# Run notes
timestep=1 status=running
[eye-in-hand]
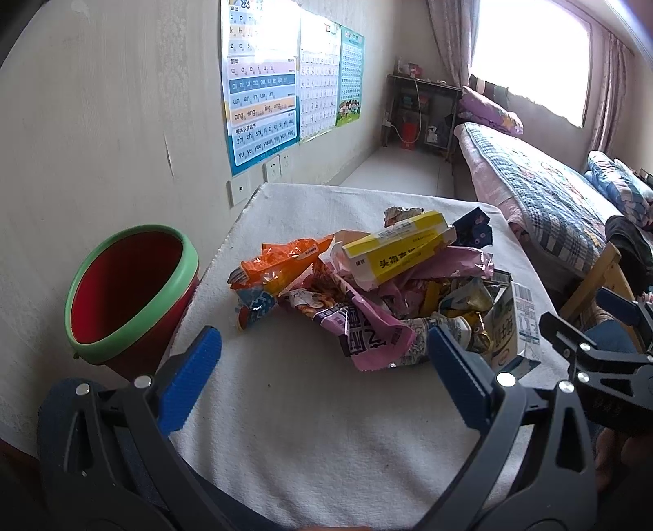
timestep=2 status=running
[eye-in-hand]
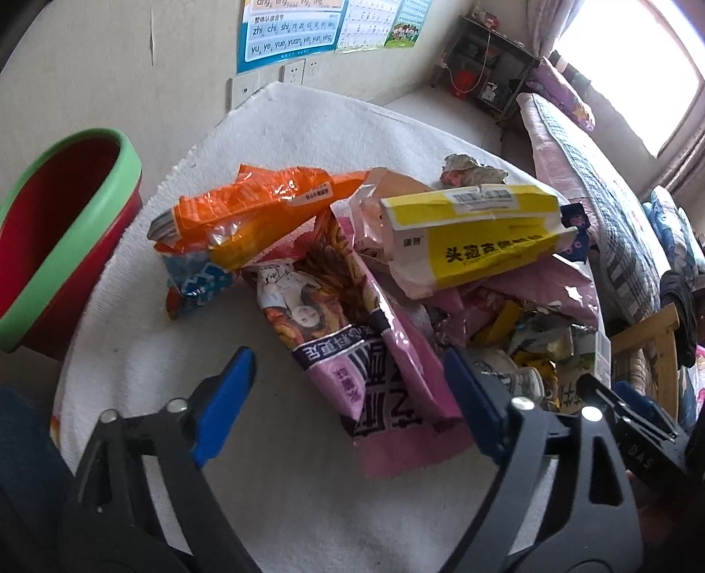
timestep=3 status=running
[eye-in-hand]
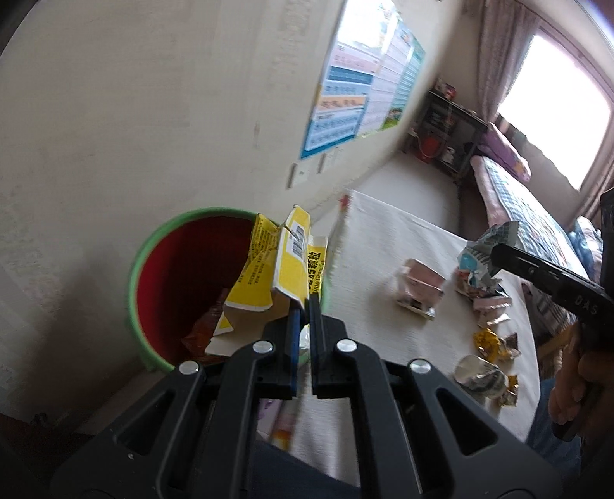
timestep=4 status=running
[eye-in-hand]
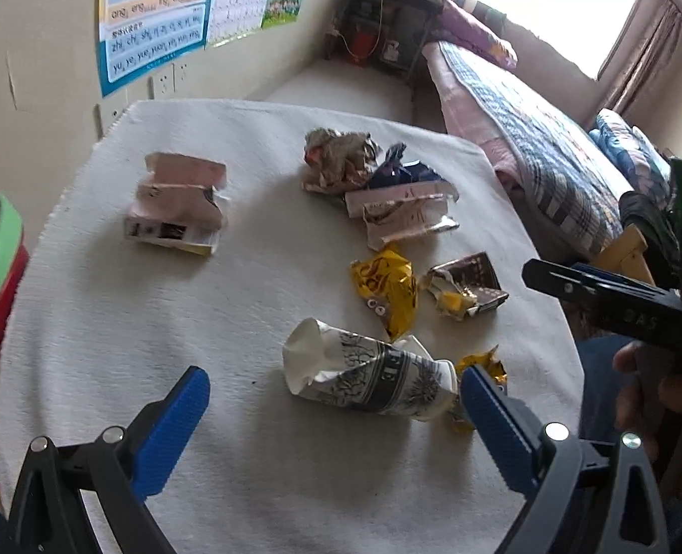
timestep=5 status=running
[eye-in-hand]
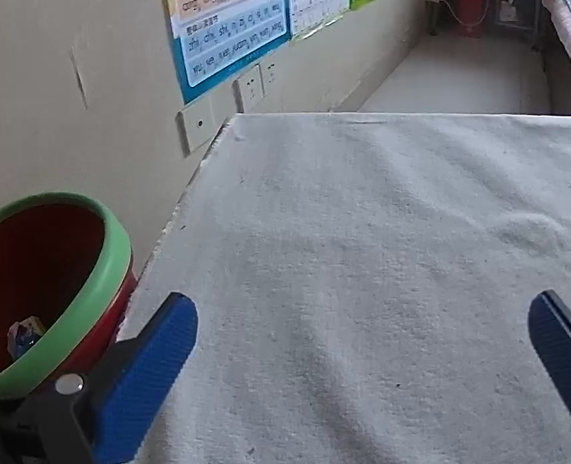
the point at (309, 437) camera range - 21.9 centimeters
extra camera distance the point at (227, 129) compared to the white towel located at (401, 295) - 20.6 centimeters
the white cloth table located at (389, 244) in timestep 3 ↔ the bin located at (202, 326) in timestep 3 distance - 36.9 centimeters
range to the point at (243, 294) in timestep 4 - 20.3 centimeters
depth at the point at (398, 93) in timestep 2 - 133.3 centimeters
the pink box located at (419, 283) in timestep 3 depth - 31.9 centimeters
